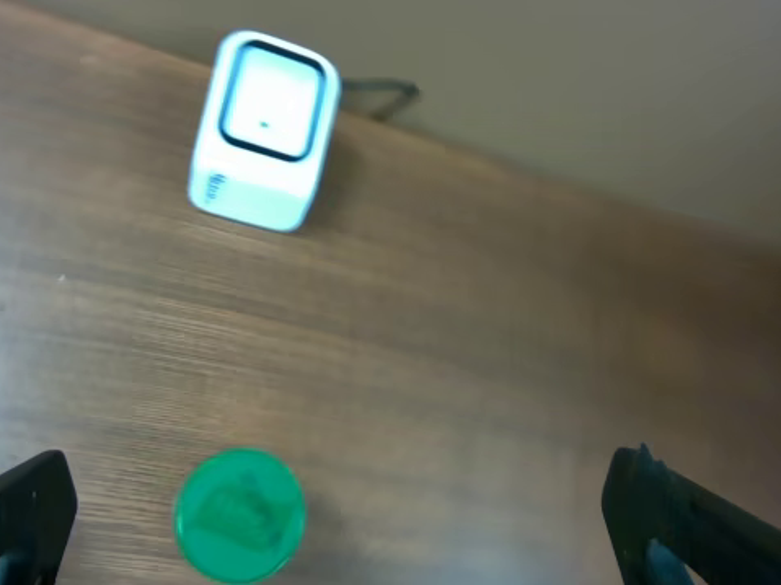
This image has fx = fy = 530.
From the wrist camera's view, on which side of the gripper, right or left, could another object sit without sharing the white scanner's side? right
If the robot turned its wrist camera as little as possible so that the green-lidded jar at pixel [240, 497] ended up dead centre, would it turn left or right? left
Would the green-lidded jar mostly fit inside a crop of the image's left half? yes
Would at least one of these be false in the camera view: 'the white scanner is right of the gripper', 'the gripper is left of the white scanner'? yes
